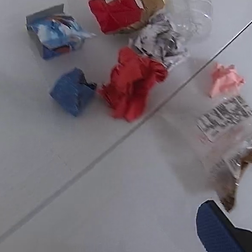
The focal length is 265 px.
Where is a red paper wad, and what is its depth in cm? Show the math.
Location: (132, 86)
Edges: (115, 117), (146, 56)
Apparent size = sqrt((146 - 115)**2 + (117 - 56)**2) = 68 px
Actual size ~ 6.7 cm
Distance from the camera = focal length * actual size / apparent size = 265 * 6.7 / 68 = 26.1 cm
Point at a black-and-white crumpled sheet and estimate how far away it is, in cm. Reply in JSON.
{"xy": [160, 41], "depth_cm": 25.8}
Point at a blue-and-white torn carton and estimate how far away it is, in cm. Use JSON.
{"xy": [55, 32], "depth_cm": 26.3}
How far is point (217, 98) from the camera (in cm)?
27.7
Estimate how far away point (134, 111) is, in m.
0.250
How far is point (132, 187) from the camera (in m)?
0.227
